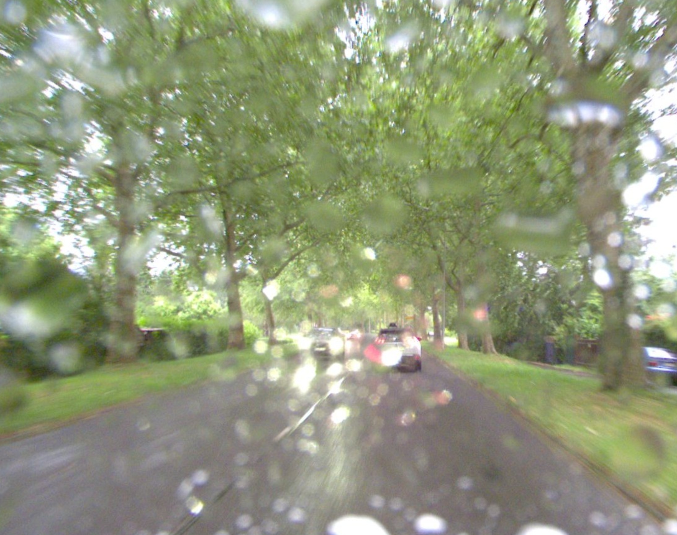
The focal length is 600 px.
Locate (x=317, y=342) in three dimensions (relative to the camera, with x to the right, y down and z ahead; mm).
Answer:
(-978, 3675, 29774)

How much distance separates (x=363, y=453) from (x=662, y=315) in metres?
21.3

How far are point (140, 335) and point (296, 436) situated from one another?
29385mm

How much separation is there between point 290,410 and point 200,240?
3333cm

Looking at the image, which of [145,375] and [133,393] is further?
[145,375]

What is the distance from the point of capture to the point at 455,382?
51.1 ft

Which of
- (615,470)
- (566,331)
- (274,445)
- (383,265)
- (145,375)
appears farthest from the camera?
(383,265)

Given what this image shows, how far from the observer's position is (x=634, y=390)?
36.3ft

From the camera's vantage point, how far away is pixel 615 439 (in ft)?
21.8

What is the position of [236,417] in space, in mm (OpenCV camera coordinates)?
(-1686, 2494, 10132)

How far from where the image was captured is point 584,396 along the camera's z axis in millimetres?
10616

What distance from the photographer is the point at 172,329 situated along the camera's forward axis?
146 feet

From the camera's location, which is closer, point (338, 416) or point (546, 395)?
point (338, 416)

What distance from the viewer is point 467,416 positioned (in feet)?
31.1

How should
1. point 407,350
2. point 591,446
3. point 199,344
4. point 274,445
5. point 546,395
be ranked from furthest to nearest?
point 199,344
point 407,350
point 546,395
point 274,445
point 591,446

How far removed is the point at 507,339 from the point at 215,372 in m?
39.6

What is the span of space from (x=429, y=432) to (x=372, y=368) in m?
12.1

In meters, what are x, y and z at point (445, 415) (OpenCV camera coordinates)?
(1.81, 2.46, 9.85)

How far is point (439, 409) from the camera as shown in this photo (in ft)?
34.6

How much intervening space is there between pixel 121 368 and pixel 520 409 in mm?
13309

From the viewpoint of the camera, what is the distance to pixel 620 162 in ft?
25.5

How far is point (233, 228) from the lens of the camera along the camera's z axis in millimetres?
36830

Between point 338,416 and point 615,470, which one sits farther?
point 338,416
